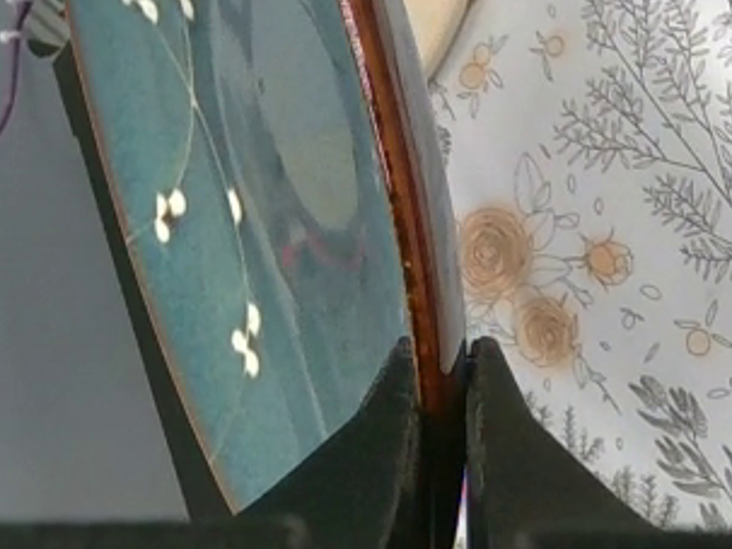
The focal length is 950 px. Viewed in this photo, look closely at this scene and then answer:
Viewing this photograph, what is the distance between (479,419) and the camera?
0.11 metres

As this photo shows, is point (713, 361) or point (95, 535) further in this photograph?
point (713, 361)

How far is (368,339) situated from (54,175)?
0.50 meters

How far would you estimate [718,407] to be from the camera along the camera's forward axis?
0.32 meters

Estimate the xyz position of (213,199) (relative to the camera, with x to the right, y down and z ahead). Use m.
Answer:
(-0.040, -0.020, 0.259)

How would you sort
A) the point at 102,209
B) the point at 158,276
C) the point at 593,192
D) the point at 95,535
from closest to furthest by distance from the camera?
the point at 95,535
the point at 158,276
the point at 593,192
the point at 102,209

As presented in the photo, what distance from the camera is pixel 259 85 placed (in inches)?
8.37

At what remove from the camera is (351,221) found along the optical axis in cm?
18.7

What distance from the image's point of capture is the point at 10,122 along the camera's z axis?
68.6 centimetres

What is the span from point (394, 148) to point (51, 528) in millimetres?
78

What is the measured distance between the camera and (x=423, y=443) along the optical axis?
101mm

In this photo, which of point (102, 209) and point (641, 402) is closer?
point (641, 402)

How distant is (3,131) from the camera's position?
0.69 m

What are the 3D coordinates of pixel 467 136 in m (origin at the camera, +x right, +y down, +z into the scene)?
(0.044, -0.059, 0.402)

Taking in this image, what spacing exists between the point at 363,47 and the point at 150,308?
195 millimetres

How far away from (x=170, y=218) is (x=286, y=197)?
72 millimetres

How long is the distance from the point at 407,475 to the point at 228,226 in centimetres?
16.9

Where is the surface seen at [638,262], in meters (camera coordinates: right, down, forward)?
(0.101, -0.004, 0.343)

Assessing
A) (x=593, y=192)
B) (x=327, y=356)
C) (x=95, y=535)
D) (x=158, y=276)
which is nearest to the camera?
(x=95, y=535)

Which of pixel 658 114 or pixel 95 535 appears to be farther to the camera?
pixel 658 114

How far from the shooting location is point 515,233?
0.38 m

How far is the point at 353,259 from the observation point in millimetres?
188

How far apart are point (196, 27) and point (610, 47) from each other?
0.606 ft
